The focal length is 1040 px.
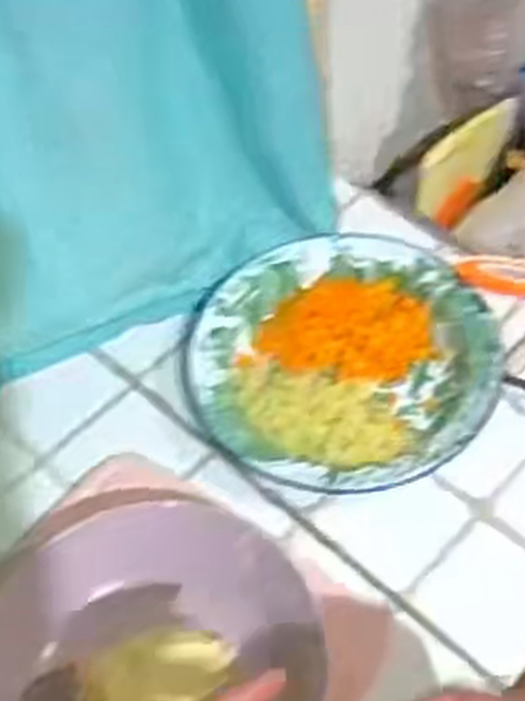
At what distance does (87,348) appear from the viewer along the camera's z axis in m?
0.76

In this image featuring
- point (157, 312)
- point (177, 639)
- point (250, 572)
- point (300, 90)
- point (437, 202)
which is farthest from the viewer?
point (437, 202)

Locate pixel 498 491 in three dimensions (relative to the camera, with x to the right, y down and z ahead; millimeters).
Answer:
(156, 93, 677)

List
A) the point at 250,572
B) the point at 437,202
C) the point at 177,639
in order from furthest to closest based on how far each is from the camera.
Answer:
the point at 437,202 > the point at 250,572 > the point at 177,639

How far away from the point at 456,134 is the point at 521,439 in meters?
0.29

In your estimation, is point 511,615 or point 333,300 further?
point 333,300

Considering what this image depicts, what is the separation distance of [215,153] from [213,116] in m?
0.03

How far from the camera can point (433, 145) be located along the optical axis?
86.6 centimetres

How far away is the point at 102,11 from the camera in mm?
576

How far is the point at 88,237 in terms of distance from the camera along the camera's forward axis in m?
0.69

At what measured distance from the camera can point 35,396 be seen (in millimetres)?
744

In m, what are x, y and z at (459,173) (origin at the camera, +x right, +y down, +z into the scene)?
(0.170, -0.152, 0.884)

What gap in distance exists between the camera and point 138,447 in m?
0.73

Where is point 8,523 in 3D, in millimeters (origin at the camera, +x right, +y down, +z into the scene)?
(-167, 115, 704)

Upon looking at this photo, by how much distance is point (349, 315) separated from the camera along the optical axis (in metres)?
0.75

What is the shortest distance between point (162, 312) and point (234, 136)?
14.8cm

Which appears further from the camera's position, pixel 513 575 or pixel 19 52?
pixel 513 575

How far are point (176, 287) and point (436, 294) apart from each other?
19.0cm

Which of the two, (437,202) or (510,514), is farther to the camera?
(437,202)

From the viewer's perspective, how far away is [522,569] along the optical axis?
0.65 metres

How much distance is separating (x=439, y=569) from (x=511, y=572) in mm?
46

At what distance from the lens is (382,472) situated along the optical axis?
67.1 centimetres

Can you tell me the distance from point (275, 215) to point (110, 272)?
128 mm
